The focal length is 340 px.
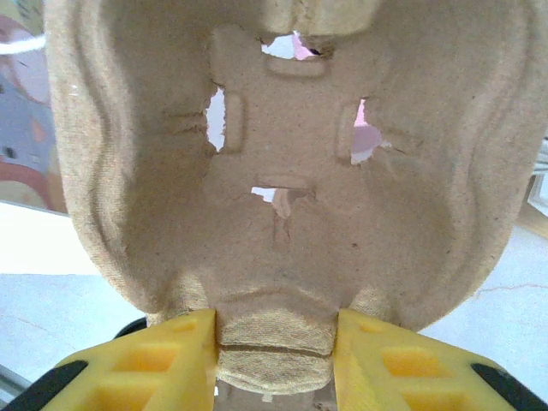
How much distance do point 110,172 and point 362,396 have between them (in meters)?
0.07

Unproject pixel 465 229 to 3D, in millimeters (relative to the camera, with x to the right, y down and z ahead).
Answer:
(47, 6, 81)

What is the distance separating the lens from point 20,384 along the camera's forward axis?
14.96 inches

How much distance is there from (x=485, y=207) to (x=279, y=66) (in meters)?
0.07

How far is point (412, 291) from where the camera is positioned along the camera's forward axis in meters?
0.09

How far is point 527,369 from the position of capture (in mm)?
312

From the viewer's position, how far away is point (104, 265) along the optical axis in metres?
0.08

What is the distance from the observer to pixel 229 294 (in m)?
0.09

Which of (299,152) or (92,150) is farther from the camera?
(299,152)

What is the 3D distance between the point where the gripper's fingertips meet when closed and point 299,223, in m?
0.03

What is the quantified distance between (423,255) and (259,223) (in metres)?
0.05

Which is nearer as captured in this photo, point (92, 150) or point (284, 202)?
point (92, 150)

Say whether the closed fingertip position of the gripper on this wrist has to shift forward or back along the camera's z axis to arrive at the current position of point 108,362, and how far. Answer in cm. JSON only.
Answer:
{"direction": "back", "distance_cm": 3.0}

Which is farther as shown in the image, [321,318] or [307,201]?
[307,201]

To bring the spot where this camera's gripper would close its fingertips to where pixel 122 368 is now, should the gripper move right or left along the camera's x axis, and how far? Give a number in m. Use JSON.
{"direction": "left", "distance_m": 0.031}

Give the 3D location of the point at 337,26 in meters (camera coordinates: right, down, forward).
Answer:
(0.018, -0.049, 0.092)

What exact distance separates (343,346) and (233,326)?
0.03 m

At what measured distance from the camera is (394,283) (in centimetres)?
9.2

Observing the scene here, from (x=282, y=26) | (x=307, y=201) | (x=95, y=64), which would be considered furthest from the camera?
(x=307, y=201)

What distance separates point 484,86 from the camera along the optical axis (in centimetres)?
7.2

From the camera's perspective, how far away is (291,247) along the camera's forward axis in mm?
102

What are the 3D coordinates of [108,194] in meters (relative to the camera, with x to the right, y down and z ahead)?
(-0.038, -0.002, 0.077)

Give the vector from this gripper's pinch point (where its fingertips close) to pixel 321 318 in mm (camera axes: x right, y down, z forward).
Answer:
(11, -5, -8)

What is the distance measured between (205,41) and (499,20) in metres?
0.07

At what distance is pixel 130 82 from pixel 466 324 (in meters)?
0.36

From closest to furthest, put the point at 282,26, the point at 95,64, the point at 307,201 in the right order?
the point at 95,64 < the point at 282,26 < the point at 307,201

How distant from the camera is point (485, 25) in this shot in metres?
0.07
